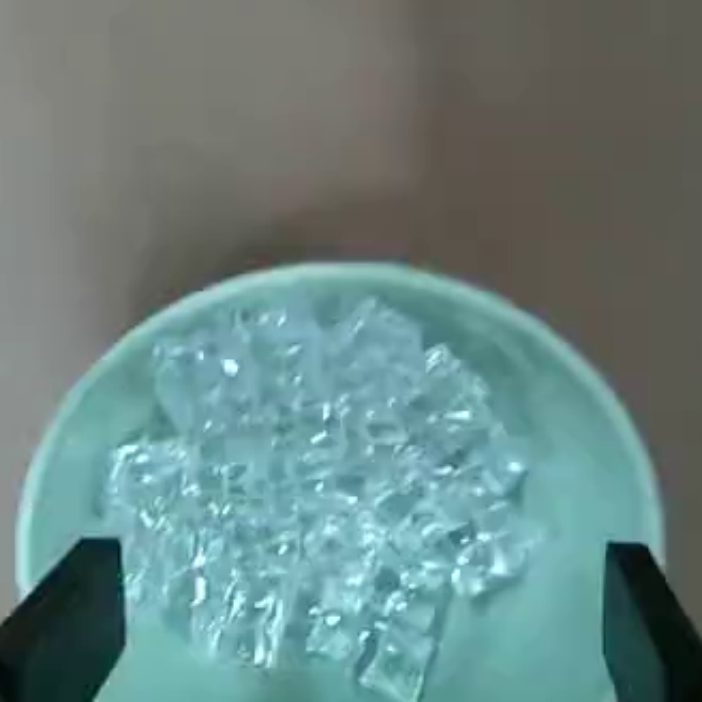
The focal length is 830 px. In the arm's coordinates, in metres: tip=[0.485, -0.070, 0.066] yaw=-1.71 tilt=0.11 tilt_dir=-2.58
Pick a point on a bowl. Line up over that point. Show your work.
Bowl: pixel (578, 700)
Going straight down, the gripper lands at: (368, 448)
Gap right in the image ~ 0.045 m
Gap up in the image ~ -0.045 m
Image right, in the arm's axes = (cos(yaw), sin(yaw)) = (cos(-1.71), sin(-1.71)) = (-0.139, -0.990)
Image up, in the arm's axes = (-sin(yaw), cos(yaw)) = (0.990, -0.139)
Move = gap right * image right + gap up * image up = 0.045 * (-0.139, -0.990) + (-0.045) * (0.990, -0.139) = (-0.051, -0.038) m
Target = tip + move = (0.485, -0.070) + (-0.051, -0.038) = (0.434, -0.108) m
Length of the move = sqrt((-0.051)**2 + (-0.038)**2) = 0.064 m
Lined up before moving (within 0.02 m)? 0.064 >= 0.02, so no
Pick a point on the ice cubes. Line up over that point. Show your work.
Ice cubes: pixel (322, 467)
Going straight down, the gripper lands at: (368, 448)
Gap right in the image ~ -0.012 m
Gap up in the image ~ -0.005 m
Image right, in the arm's axes = (cos(yaw), sin(yaw)) = (cos(-1.71), sin(-1.71)) = (-0.139, -0.990)
Image up, in the arm's axes = (-sin(yaw), cos(yaw)) = (0.990, -0.139)
Move = gap right * image right + gap up * image up = -0.012 * (-0.139, -0.990) + (-0.005) * (0.990, -0.139) = (-0.003, 0.013) m
Target = tip + move = (0.485, -0.070) + (-0.003, 0.013) = (0.482, -0.057) m
Length of the move = sqrt((-0.003)**2 + 0.013**2) = 0.013 m
Lined up before moving (within 0.02 m)? 0.013 < 0.02, so yes
